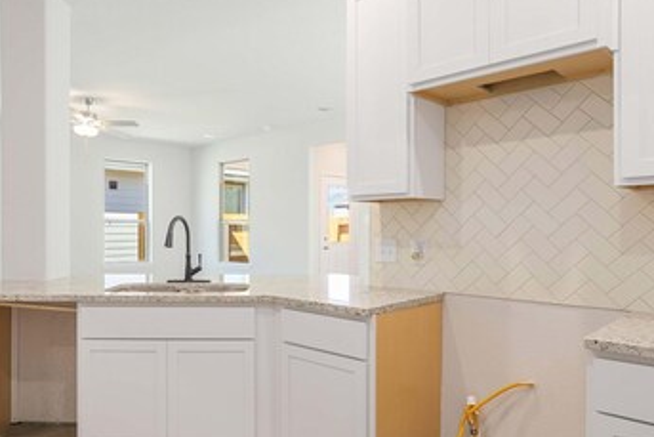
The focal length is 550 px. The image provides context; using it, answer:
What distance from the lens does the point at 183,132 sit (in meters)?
7.89

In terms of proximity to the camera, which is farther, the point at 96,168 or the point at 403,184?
the point at 96,168

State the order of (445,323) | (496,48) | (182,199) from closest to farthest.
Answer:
1. (496,48)
2. (445,323)
3. (182,199)

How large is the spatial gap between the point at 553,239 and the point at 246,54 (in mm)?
3077

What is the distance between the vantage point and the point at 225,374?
2461 mm

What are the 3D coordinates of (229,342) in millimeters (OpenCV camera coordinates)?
(-454, 570, 2466)

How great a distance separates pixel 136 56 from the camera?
450cm

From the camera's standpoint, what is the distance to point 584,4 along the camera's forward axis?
6.37 feet

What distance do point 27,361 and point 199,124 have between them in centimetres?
481

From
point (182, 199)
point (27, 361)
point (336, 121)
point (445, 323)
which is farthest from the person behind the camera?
point (182, 199)

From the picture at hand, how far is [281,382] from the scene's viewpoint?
246cm

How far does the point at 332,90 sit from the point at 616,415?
4.66m

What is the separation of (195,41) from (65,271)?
1998 mm

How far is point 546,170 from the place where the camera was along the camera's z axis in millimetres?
2372

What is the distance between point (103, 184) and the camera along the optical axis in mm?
8074

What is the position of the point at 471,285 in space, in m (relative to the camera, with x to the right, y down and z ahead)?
(0.64, 0.30, 2.54)

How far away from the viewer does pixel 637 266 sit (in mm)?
2126

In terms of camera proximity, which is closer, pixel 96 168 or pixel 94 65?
pixel 94 65

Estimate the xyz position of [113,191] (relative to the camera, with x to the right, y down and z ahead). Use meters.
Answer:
(-3.39, -0.41, 8.41)

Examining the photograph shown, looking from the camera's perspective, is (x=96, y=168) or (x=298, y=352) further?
(x=96, y=168)

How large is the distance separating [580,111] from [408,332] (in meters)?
1.11

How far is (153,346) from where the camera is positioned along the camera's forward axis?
245 centimetres

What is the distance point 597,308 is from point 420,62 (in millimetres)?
1187
